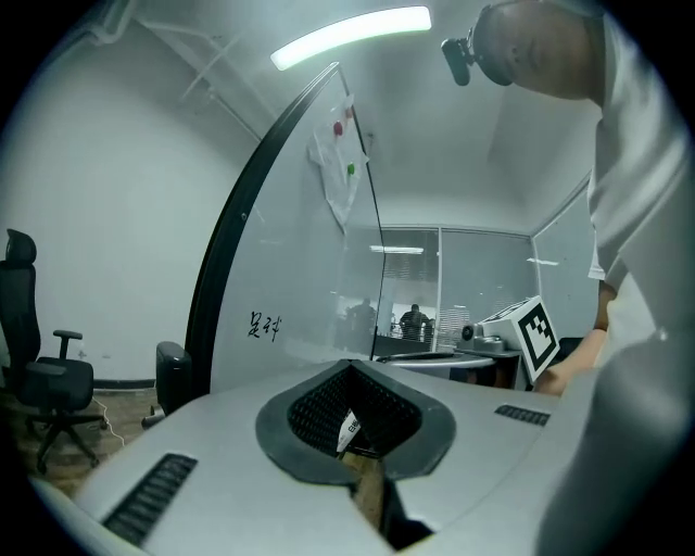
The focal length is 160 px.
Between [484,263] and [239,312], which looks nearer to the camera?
[239,312]

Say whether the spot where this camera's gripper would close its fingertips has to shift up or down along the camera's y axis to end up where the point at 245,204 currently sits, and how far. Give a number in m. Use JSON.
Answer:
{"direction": "up", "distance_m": 0.120}

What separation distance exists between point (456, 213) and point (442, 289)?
1027mm

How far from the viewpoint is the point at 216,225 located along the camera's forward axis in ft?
0.356

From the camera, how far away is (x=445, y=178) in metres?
1.940

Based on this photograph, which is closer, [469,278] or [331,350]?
[331,350]

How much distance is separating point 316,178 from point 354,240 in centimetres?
23.9

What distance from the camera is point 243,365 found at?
135mm

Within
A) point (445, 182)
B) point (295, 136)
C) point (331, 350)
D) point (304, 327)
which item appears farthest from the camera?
point (445, 182)

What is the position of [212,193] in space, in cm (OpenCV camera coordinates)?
(-159.0, -101.4, 147.3)

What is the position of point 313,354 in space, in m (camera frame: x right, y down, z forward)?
(-0.061, 0.134, 0.274)

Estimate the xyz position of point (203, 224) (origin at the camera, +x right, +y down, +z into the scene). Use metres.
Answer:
(-1.630, -0.631, 1.453)

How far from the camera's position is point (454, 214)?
1.812 metres

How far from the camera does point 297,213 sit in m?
0.196

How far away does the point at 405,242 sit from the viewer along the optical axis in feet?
6.461

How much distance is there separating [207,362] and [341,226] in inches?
12.53

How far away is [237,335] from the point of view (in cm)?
12.9

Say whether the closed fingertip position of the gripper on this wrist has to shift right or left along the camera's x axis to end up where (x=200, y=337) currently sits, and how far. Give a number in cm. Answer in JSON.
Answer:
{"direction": "left", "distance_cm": 11.8}

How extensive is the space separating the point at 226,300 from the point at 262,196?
10.2 cm

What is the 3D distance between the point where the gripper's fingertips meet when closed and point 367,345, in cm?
88.3

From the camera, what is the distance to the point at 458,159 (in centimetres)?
191.5

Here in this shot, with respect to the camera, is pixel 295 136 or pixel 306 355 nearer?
pixel 295 136

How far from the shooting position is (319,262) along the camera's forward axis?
27.0 centimetres

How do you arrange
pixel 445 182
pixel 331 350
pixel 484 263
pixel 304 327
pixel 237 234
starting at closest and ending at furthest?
pixel 237 234 < pixel 304 327 < pixel 331 350 < pixel 484 263 < pixel 445 182

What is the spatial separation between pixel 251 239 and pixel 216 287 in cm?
5.3

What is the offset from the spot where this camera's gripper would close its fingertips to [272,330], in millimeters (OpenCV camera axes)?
(-95, 5, 65)

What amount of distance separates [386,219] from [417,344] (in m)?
1.612
